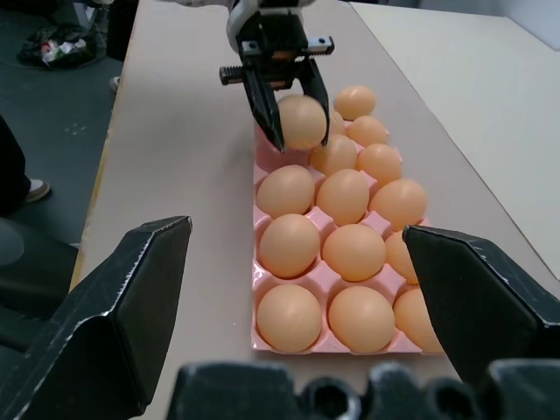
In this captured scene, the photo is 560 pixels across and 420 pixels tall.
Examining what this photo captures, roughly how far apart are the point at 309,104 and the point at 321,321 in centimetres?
15.5

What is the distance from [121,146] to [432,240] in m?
0.310

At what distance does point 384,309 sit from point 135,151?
0.255m

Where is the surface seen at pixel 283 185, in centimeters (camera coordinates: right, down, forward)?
(0.6, -1.8, 25.8)

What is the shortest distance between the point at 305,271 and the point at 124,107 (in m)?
0.270

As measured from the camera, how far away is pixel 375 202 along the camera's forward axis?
28.0cm

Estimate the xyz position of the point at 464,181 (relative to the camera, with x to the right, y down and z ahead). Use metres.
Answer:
(0.198, -0.029, 0.360)

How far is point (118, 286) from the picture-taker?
0.202 ft

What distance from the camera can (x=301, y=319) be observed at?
0.199 metres

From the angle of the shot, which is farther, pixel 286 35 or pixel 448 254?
pixel 286 35

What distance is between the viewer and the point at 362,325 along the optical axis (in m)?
0.202

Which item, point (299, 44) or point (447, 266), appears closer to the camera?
point (447, 266)

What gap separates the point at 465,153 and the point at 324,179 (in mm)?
209

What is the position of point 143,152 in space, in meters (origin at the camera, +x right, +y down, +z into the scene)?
(-0.123, -0.053, 0.325)

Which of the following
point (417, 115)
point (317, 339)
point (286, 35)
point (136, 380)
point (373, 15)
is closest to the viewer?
point (136, 380)

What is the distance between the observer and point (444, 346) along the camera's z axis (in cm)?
8.4

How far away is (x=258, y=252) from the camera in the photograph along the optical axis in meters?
0.242

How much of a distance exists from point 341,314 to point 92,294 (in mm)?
172

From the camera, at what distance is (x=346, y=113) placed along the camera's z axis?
394 millimetres

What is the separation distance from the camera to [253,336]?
0.664ft

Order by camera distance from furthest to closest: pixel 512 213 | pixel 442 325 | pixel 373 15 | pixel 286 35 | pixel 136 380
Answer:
pixel 373 15 > pixel 512 213 > pixel 286 35 > pixel 442 325 > pixel 136 380

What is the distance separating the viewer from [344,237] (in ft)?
0.774

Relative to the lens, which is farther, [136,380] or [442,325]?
[442,325]
